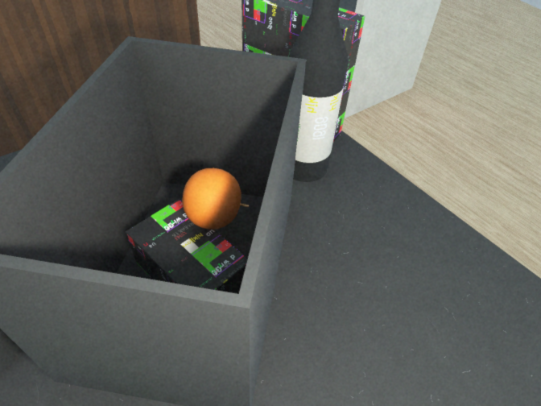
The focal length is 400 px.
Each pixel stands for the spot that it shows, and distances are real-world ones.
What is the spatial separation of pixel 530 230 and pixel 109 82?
5.365 ft

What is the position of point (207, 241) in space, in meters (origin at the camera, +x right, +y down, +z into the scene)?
(-0.071, 0.043, 0.453)

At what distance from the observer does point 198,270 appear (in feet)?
1.398

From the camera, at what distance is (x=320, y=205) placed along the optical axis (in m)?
0.586

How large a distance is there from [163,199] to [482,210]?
1.430 m

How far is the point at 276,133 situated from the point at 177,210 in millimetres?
154

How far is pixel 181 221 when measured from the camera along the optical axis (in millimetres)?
470

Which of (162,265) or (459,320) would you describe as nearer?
(162,265)

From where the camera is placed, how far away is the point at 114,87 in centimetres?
42.2

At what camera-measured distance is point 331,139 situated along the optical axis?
1.897ft

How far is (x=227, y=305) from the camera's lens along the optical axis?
0.232 m

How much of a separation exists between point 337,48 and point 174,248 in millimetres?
302

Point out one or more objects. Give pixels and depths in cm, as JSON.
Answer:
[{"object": "box", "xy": [186, 252], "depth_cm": 44.1}]

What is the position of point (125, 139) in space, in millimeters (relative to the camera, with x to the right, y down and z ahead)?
(-167, -72, 462)

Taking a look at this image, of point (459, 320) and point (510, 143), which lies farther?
point (510, 143)

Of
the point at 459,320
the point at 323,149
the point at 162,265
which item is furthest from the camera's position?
the point at 323,149

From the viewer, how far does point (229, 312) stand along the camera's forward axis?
23.7cm

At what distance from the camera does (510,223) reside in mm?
1550
